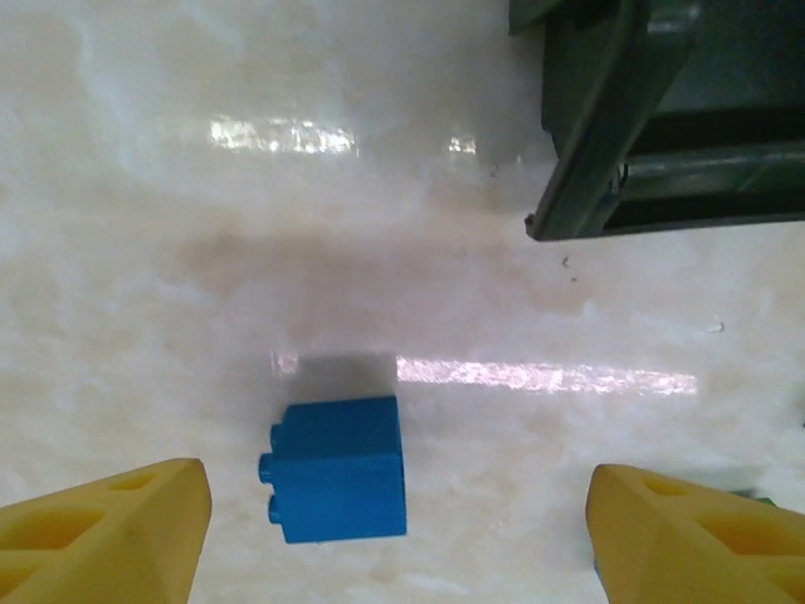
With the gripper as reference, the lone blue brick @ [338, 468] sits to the left.
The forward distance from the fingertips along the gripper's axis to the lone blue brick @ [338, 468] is 0.039 meters.
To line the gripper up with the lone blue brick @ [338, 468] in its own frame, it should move 0.017 meters left and 0.034 meters down.
